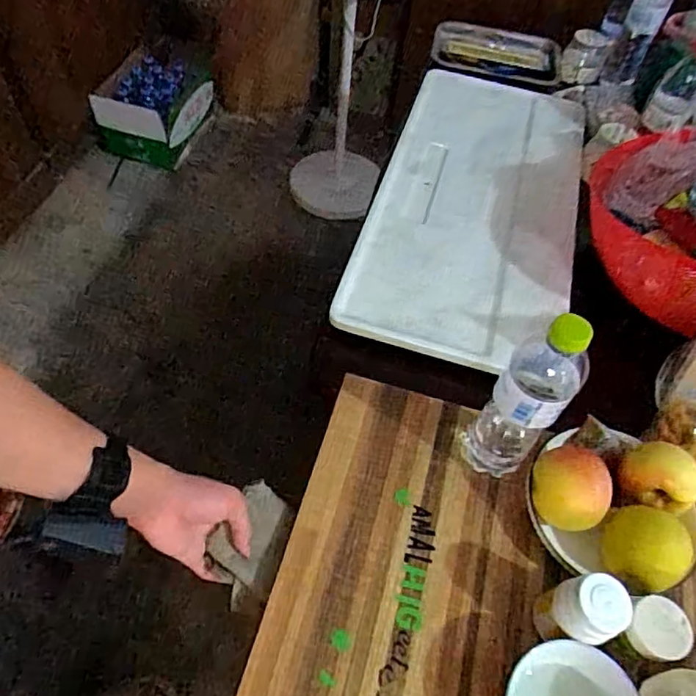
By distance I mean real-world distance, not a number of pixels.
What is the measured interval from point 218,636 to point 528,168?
1.055 metres

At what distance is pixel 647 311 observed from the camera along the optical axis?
0.752 m

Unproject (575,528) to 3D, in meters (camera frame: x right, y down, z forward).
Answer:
(0.218, 0.173, 0.553)

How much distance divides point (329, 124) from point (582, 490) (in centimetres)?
188.1

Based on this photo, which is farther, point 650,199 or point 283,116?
point 283,116

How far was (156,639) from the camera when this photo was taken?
3.731ft

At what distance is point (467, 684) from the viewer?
20.21 inches

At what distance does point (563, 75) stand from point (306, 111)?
123.4cm

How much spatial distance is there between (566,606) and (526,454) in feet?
0.526

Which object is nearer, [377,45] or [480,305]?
[480,305]

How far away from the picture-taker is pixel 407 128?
3.157ft

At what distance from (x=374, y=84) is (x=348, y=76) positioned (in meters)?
0.095

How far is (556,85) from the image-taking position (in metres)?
1.125

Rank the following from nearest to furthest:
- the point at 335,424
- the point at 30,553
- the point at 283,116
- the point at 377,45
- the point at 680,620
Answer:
the point at 680,620 → the point at 335,424 → the point at 30,553 → the point at 377,45 → the point at 283,116

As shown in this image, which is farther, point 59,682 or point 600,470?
point 59,682

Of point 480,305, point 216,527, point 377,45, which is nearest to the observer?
point 216,527

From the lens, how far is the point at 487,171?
93.5cm

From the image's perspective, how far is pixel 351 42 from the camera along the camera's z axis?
1844 mm

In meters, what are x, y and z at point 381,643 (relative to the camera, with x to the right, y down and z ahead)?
(0.030, 0.267, 0.521)

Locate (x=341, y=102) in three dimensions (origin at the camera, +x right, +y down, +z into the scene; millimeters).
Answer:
(-24, -862, 2027)

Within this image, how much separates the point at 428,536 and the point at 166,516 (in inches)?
10.08

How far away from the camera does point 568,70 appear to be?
1.110 meters

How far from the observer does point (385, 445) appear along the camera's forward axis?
24.73 inches
